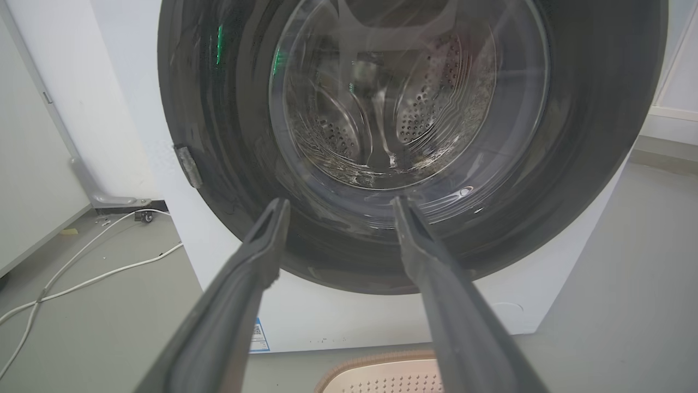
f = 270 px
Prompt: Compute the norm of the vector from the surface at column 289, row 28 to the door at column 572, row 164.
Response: My estimate is 34.5 centimetres.

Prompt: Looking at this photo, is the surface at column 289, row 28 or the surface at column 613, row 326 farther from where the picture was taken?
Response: The surface at column 613, row 326 is more distant.

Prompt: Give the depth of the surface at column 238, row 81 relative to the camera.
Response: Its depth is about 26.4 centimetres.

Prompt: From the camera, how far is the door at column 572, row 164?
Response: It's about 29.9 centimetres away.

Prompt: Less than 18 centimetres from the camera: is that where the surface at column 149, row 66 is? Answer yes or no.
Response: No.

